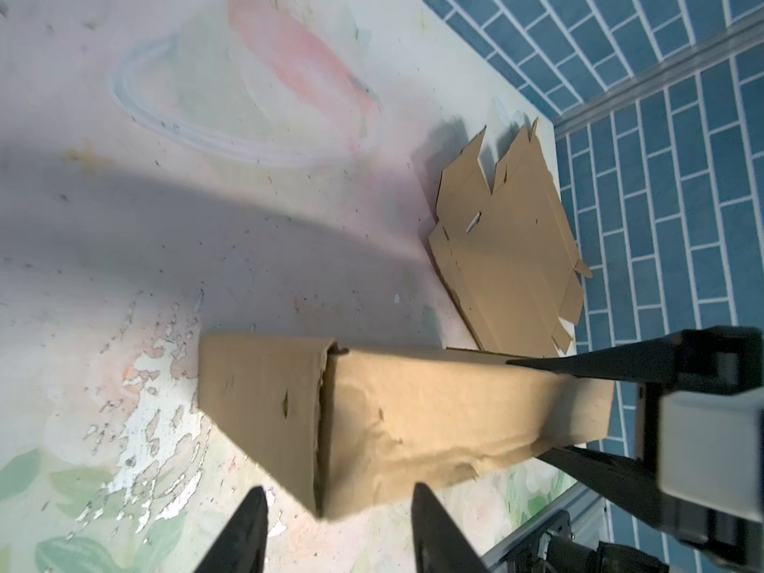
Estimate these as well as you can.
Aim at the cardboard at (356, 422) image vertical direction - Up
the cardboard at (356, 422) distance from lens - 103 mm
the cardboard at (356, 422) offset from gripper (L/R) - 8 mm to the right
